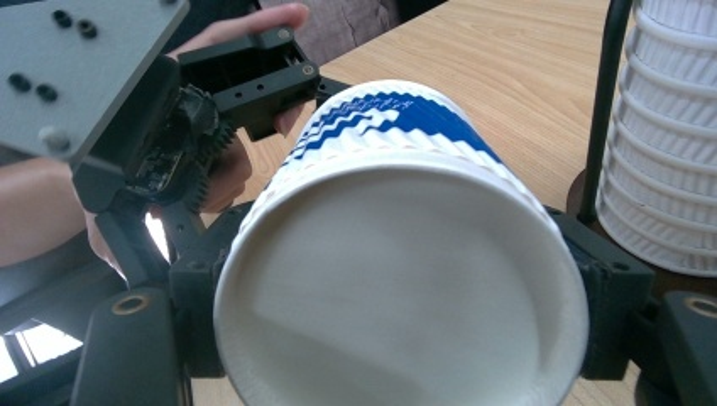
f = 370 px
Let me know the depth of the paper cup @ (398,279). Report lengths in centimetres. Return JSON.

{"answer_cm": 6.0}

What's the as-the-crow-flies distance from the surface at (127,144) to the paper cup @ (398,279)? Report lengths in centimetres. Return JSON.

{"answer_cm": 9.8}

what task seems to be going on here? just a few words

picking up or moving a cup

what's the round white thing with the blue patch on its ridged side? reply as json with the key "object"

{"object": "paper cup"}

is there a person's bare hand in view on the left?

yes, there is

